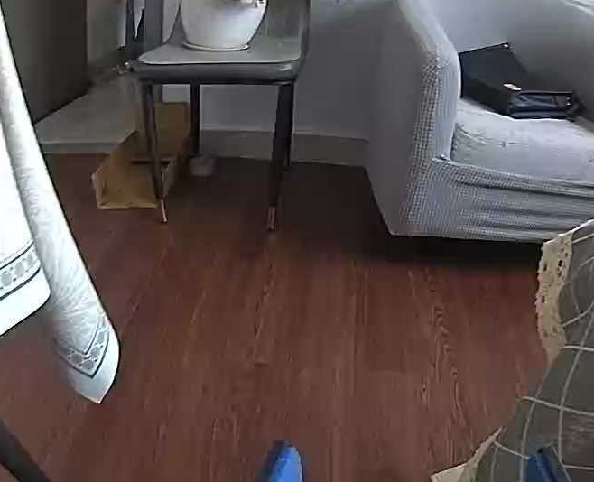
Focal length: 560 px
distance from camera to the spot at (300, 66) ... 1.286 meters
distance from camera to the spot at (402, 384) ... 0.965 meters
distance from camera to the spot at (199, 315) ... 1.131 meters
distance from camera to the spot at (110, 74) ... 2.882 meters
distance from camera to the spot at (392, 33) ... 1.198 meters
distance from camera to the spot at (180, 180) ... 1.710 meters
